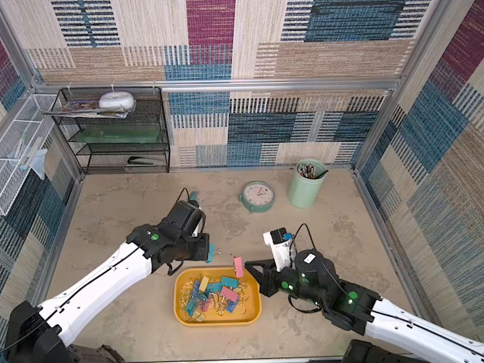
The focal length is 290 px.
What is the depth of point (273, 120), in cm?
110.0
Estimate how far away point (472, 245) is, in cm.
73.4
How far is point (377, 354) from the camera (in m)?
0.639
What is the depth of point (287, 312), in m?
0.862
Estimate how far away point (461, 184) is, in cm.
76.4
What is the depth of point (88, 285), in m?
0.464
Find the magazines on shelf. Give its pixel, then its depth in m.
(74, 108), 0.928 m
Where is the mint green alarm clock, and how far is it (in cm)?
(256, 196), 110.0 cm
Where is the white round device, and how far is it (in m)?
(116, 99), 0.908 m
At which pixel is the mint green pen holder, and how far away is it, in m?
(304, 192), 1.053 m
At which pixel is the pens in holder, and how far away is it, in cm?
(308, 171), 97.7 cm
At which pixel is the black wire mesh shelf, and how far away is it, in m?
(123, 129), 1.074 m
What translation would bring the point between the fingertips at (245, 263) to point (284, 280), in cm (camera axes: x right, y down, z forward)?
7.1, 1.3, -10.0
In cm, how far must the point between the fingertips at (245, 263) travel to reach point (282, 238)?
13.8
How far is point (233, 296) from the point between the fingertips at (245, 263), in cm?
17.4
